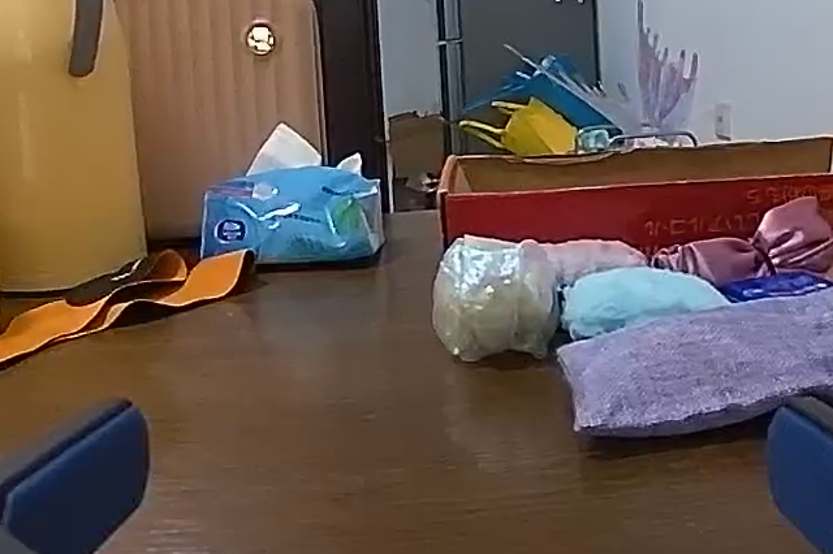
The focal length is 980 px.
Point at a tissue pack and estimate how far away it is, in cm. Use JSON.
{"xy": [292, 212], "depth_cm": 70.7}
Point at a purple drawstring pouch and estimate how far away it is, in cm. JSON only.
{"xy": [728, 375], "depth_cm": 35.5}
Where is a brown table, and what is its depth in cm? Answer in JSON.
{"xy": [337, 446], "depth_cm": 36.9}
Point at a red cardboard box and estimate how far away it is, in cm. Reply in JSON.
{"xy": [676, 193], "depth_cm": 54.8}
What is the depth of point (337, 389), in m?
0.438
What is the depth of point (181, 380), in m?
0.457
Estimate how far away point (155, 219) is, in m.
0.806
